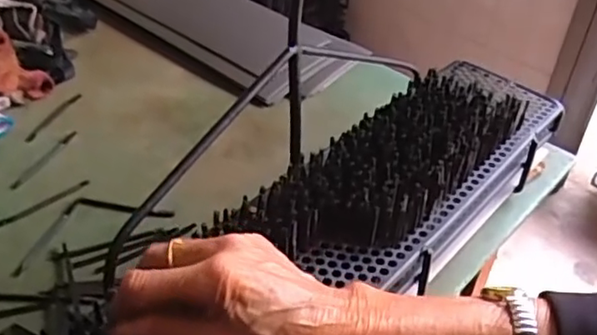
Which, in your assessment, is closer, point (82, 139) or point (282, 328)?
point (282, 328)

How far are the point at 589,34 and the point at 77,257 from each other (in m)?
1.242

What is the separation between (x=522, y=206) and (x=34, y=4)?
694mm

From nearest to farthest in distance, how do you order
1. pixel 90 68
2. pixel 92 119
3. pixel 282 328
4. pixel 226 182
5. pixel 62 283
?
pixel 282 328 → pixel 62 283 → pixel 226 182 → pixel 92 119 → pixel 90 68

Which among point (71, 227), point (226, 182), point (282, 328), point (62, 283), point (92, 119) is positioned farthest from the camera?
point (92, 119)

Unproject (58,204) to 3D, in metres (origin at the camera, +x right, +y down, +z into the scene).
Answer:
(-0.250, 0.038, 0.666)

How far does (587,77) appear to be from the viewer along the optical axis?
1.495 meters

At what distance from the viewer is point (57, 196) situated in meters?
0.674

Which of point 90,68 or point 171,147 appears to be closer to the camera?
point 171,147

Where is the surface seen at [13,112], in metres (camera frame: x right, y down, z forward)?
(-0.353, -0.069, 0.790)

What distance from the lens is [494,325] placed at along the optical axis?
36.9 centimetres

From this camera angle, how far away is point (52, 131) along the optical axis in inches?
30.29

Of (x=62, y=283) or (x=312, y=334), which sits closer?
(x=312, y=334)

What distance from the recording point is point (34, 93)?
82.5 centimetres

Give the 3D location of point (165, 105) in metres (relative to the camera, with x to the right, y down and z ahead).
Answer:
(-0.176, -0.083, 0.832)

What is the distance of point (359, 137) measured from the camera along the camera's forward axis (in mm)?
565

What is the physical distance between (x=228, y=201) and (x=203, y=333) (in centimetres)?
38.8

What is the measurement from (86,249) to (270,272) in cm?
32.8

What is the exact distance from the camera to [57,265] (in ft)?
1.981

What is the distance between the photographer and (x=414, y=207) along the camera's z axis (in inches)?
19.67

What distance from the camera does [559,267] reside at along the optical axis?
1.436 m

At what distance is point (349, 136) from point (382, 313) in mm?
231
